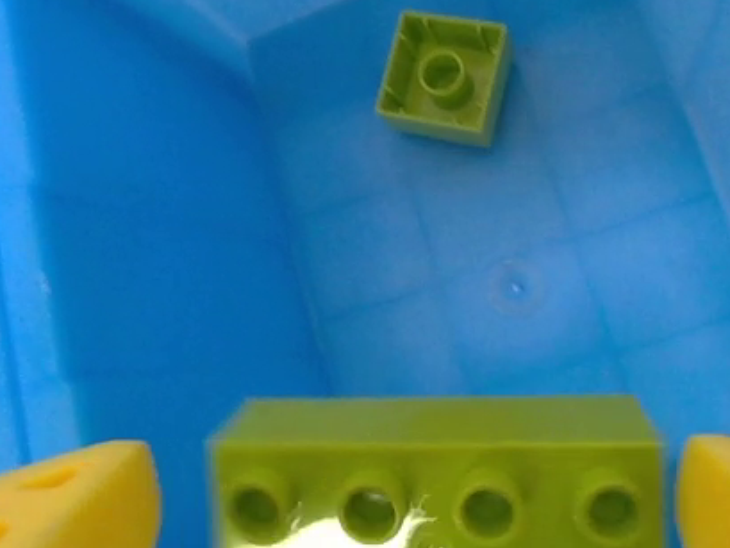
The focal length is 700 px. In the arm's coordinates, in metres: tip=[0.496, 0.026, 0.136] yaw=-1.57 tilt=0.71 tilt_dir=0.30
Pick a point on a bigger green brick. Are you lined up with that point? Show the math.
Bigger green brick: pixel (439, 522)
Where the gripper would land if lowered straight down: (415, 475)
Error right in the image ≈ 0.004 m
Error up in the image ≈ -0.005 m
Image right, in the arm's axes = (cos(yaw), sin(yaw)) = (cos(-1.57), sin(-1.57)) = (0.001, -1.000)
Image up, in the arm's axes = (-sin(yaw), cos(yaw)) = (1.000, 0.001)
Move = error right × image right + error up × image up = 0.004 × (0.001, -1.000) + (-0.005) × (1.000, 0.001) = (-0.005, -0.004) m
Target = tip + move = (0.496, 0.026) + (-0.005, -0.004) = (0.491, 0.022) m
Length of the move = √((-0.005)² + (-0.004)²) = 0.006 m
Lined up (within 0.02 m)? 0.006 < 0.02, so yes
